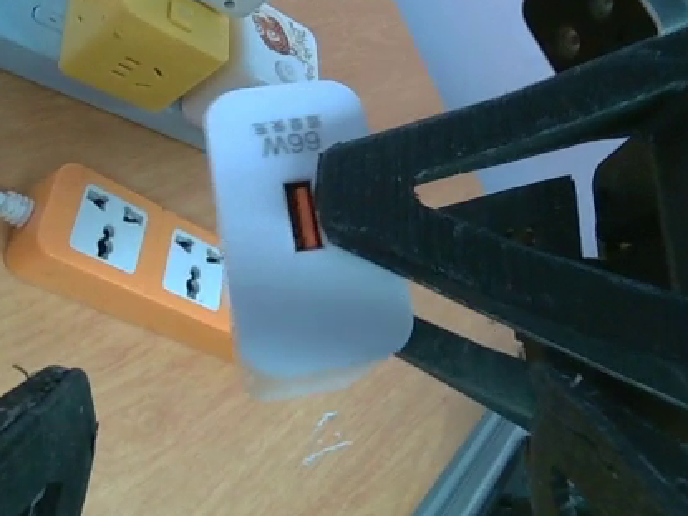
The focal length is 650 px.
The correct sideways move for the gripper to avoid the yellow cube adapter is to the right.
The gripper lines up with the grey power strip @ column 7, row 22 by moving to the left.
